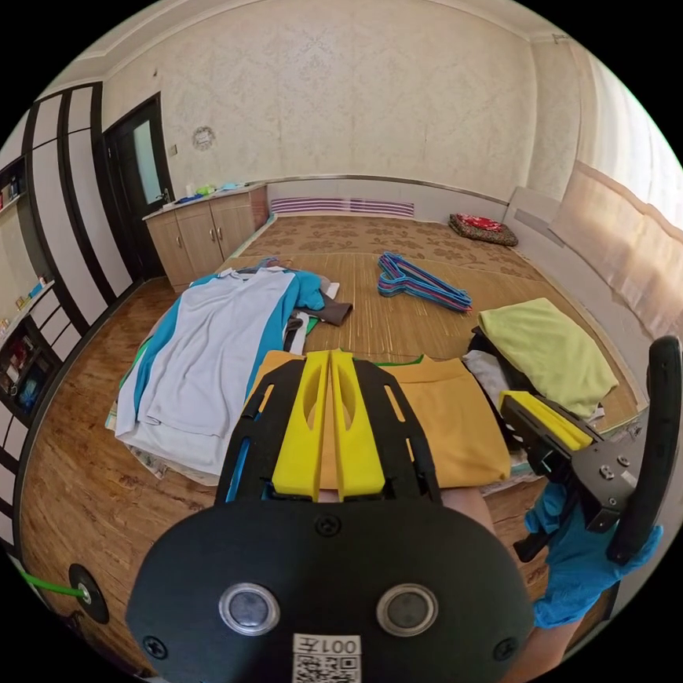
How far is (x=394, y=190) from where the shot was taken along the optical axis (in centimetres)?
164.3

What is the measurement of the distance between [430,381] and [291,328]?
0.386 metres

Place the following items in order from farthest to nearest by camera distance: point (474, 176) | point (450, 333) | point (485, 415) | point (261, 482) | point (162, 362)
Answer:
point (474, 176)
point (450, 333)
point (162, 362)
point (485, 415)
point (261, 482)

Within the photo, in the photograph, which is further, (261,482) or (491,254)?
(491,254)

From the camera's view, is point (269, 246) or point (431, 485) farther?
point (269, 246)

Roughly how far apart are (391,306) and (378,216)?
1.431 metres

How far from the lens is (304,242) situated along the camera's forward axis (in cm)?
126.8

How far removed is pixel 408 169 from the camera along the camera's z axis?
1.511 m

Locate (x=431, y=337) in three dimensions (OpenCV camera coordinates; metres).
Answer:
(0.277, -0.016, 0.645)

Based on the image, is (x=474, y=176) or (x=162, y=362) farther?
(x=474, y=176)

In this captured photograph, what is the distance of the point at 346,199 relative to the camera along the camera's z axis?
1695mm

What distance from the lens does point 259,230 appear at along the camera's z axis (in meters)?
1.507

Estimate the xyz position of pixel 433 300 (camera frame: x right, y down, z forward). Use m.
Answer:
(0.347, -0.158, 0.779)

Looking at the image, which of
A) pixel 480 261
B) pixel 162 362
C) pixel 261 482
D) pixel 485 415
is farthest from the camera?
pixel 480 261

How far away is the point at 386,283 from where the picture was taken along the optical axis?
0.770 meters

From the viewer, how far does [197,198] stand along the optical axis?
1372 mm

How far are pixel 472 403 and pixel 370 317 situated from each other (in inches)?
15.76

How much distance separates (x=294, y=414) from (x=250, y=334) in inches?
20.56

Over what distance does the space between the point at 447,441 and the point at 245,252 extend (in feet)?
4.397

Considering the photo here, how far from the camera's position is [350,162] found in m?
1.493

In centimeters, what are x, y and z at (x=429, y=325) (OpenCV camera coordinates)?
(28.6, -5.5, 68.6)

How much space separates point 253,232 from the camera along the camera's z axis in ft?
5.086

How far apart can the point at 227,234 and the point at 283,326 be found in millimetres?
1504
